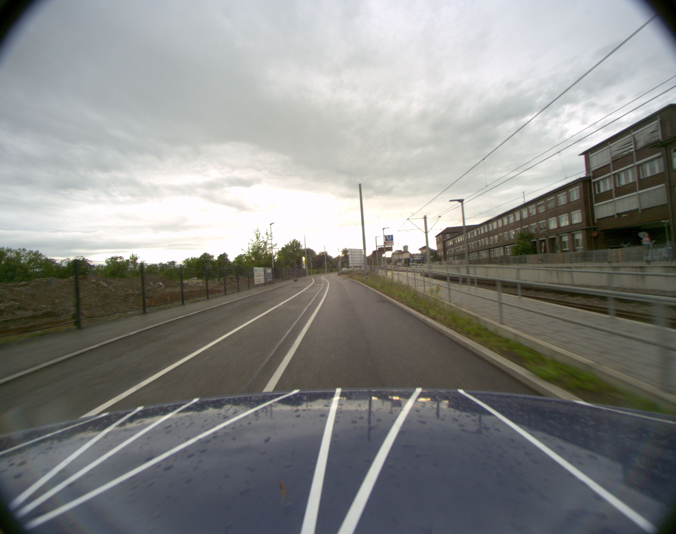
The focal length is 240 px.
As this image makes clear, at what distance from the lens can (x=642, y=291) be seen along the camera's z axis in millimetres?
11017

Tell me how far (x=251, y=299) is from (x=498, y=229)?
7125 centimetres

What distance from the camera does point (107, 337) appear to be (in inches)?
256

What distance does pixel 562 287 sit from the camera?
46.8ft

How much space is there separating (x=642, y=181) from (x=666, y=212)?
4.97 m

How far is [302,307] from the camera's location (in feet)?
34.3

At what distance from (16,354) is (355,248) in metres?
37.1

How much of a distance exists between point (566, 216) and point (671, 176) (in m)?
15.1

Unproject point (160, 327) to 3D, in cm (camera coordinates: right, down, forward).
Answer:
(-568, 183, 755)

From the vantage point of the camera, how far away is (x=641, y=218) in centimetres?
3122

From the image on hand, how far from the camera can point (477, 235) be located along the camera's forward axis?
256ft

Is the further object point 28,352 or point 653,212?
point 653,212

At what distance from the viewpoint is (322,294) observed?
50.7 feet

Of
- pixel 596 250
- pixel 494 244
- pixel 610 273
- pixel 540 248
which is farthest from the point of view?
pixel 494 244

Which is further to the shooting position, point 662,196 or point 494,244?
point 494,244

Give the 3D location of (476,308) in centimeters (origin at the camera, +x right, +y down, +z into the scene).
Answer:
(383, 110, 666)

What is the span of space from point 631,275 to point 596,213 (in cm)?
3779

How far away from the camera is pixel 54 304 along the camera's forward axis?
57.5 ft

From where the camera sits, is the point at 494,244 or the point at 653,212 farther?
the point at 494,244

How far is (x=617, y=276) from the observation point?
1204 cm

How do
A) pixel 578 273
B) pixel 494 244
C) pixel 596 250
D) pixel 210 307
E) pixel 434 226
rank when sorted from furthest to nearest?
pixel 494 244 → pixel 596 250 → pixel 434 226 → pixel 578 273 → pixel 210 307

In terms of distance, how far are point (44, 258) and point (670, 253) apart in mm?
133858

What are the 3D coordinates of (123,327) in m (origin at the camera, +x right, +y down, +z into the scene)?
(-6.98, 1.88, 7.67)
